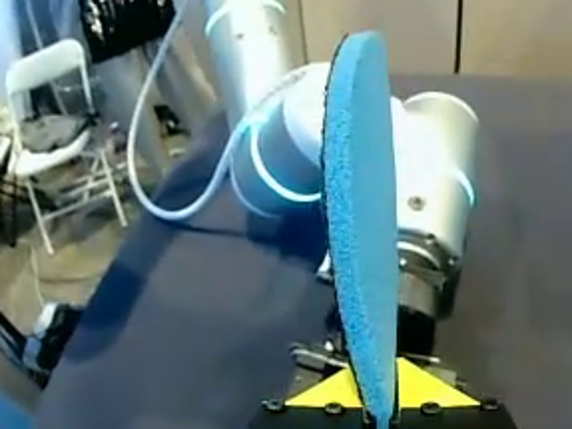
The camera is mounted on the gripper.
[request] From the camera's point of view, which is nearer: the point at (96, 270) or the point at (549, 294)?
(1) the point at (96, 270)
(2) the point at (549, 294)
[reply] (2)
[request] From the camera's point of view, which is nearer: the point at (341, 384) or the point at (104, 348)?
(1) the point at (104, 348)
(2) the point at (341, 384)
[reply] (2)
[request] From the camera's point of view, which is nearer: the point at (305, 406) or the point at (236, 44)?
(1) the point at (236, 44)
(2) the point at (305, 406)
[reply] (2)
[request] How far is the point at (549, 294) from the point at (305, 406)?
(1) 25.7 cm
(2) 37.9 cm
(3) 17.4 cm
(4) 11.8 cm
[reply] (2)
[request] From this vantage point, how far off is the point at (433, 154)?
(1) 56.9 cm
(2) 90.2 cm
(3) 143.0 cm
(4) 35.9 cm
[reply] (4)
